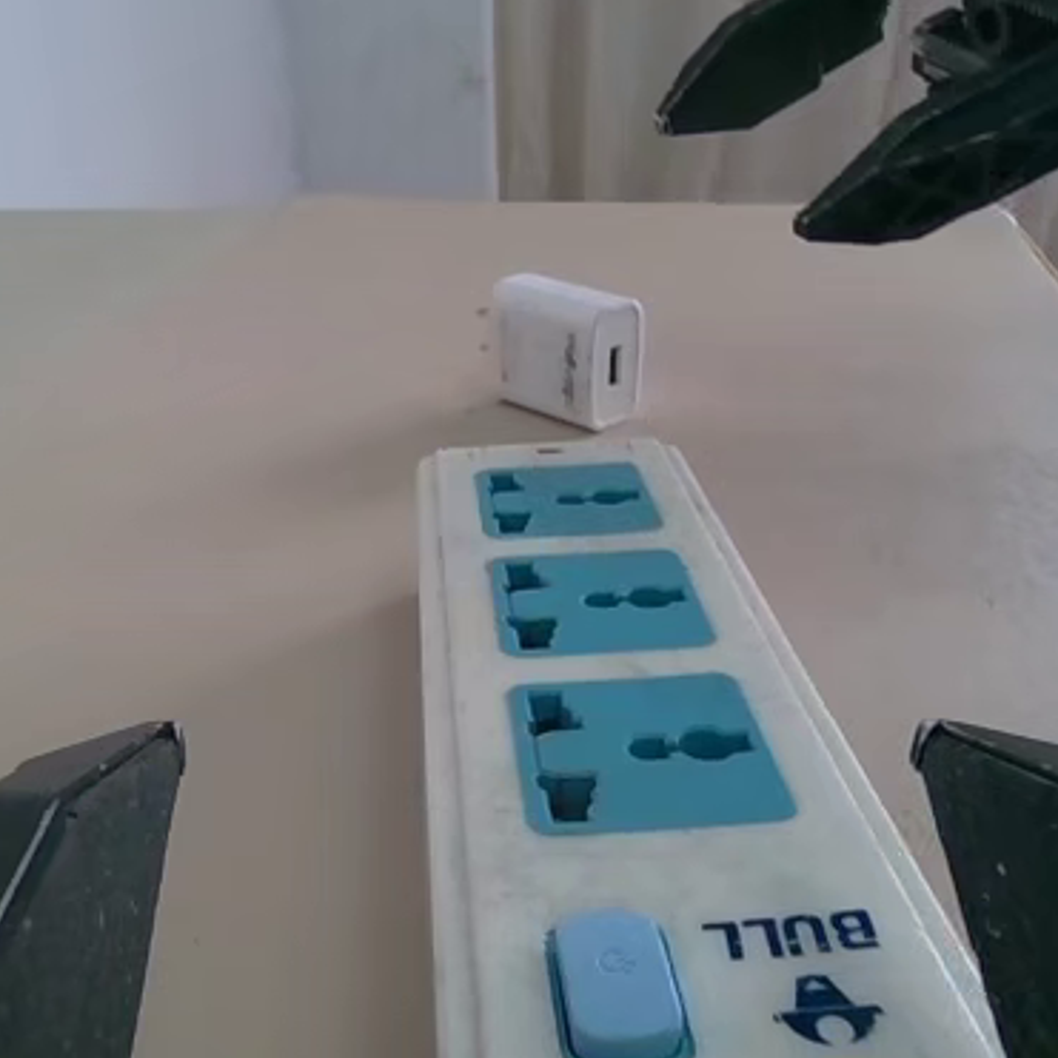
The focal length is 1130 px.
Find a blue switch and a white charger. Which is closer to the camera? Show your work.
Blue switch: pixel (623, 1022), depth ≈ 11.0 cm
White charger: pixel (571, 343), depth ≈ 33.3 cm
Depths: 11.0 < 33.3
Answer: blue switch
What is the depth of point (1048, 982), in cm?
8.4
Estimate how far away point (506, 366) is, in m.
0.356
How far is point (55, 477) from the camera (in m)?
0.330
